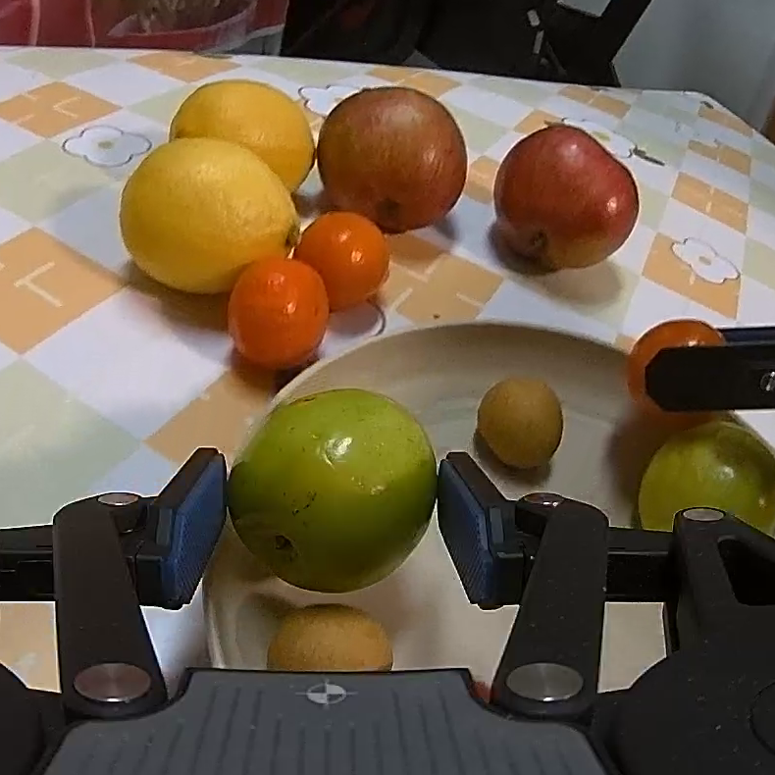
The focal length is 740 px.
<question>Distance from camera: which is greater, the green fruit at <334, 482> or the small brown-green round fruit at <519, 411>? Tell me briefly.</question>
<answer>It would be the small brown-green round fruit.</answer>
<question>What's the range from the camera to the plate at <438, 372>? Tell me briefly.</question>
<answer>That's 23.9 cm.</answer>
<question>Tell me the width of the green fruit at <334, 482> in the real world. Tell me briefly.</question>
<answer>It measures about 4.1 cm.</answer>
